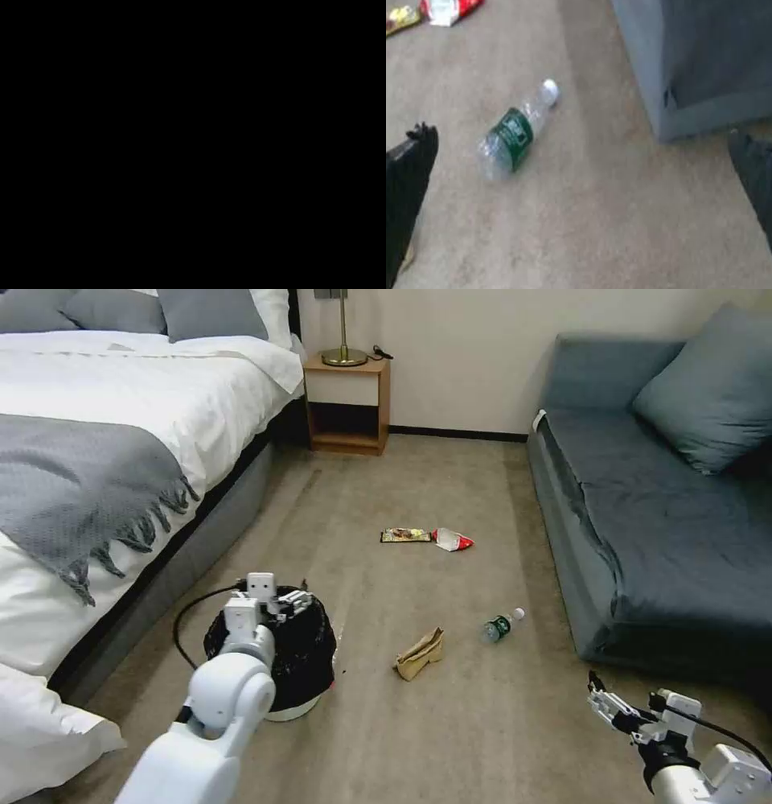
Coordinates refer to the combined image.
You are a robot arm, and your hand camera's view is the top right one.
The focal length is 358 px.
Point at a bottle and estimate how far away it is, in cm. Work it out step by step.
Location: (515, 132)
Endpoints: (503, 115), (535, 138)
Size in the image = sqrt((535 - 503)**2 + (138 - 115)**2) = 39 px
Actual size ~ 6.1 cm
Distance from the camera = focal length * actual size / size in the image = 358 * 6.1 / 39 = 56.0 cm
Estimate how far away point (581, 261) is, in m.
0.499
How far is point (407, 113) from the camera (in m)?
0.735
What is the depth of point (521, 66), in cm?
75.2
